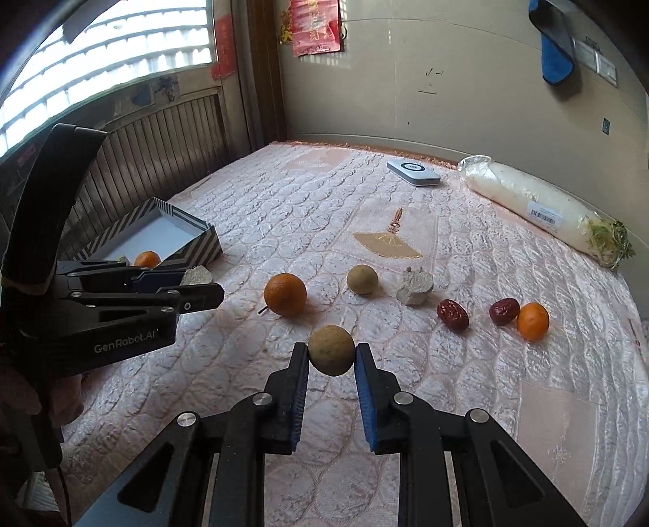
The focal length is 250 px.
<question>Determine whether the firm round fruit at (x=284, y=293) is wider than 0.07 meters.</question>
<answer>No</answer>
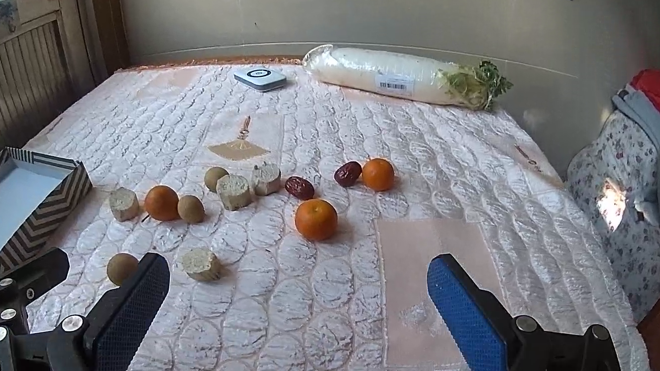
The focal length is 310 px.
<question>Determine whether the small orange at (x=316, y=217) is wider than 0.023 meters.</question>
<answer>Yes</answer>
